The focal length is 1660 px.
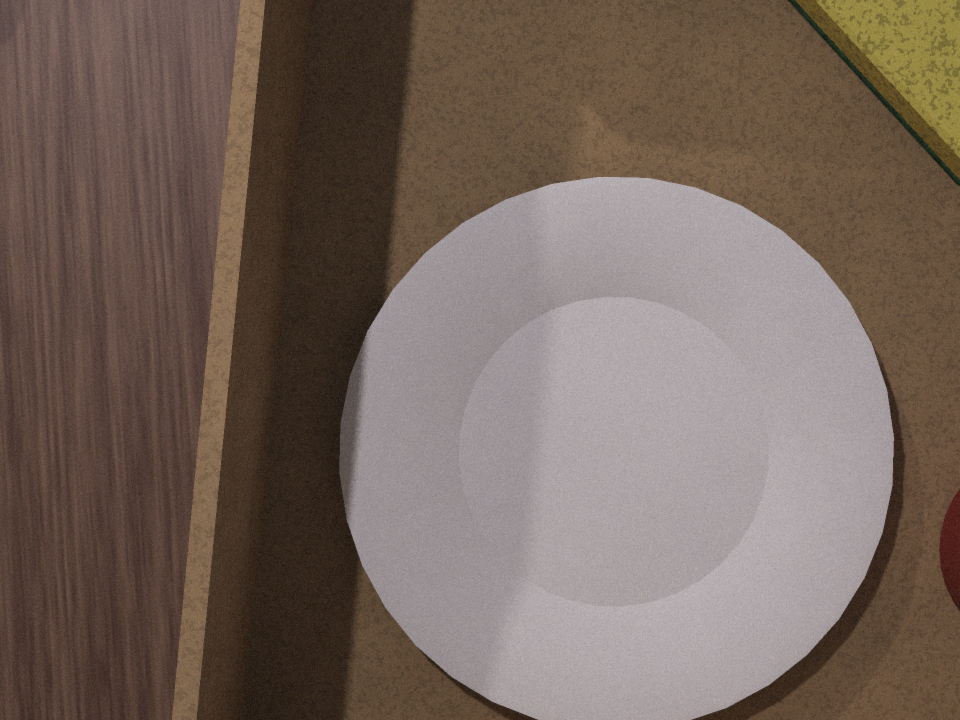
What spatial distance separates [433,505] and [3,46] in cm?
22.9

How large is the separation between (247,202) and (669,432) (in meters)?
0.191

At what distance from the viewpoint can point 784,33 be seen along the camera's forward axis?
0.603 meters

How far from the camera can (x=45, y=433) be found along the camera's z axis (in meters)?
0.610

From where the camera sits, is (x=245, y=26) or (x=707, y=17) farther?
(x=707, y=17)

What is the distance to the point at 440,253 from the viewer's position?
59.0 cm

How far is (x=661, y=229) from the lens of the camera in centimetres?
59.2

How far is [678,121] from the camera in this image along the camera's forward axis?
1.981ft

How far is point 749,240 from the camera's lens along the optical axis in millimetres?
591

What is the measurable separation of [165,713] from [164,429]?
4.12 inches

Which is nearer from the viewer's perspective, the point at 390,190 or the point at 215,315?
the point at 215,315

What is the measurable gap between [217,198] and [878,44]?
0.790 feet

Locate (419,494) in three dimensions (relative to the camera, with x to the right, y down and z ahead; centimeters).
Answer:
(-2.2, 4.8, 59.7)

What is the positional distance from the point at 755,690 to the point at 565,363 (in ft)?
0.443

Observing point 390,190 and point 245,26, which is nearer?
point 245,26

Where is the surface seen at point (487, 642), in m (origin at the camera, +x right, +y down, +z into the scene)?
(0.003, 0.101, 0.596)

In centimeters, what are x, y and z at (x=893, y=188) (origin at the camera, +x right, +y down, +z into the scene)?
(15.0, -6.2, 60.4)

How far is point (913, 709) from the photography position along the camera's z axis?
60.9 centimetres

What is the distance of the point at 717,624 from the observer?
0.598 metres

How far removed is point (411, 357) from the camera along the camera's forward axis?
1.948 ft
